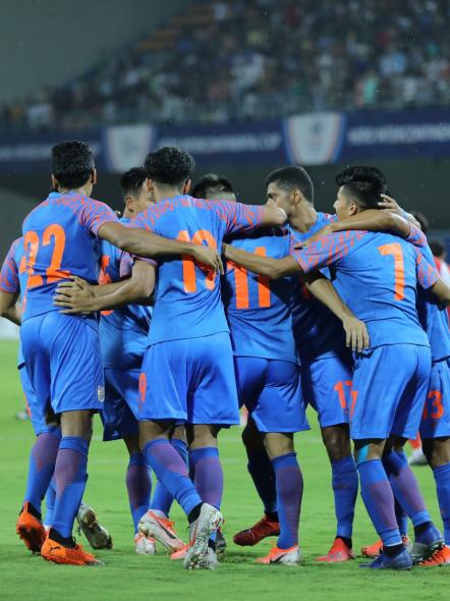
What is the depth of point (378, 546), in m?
14.695
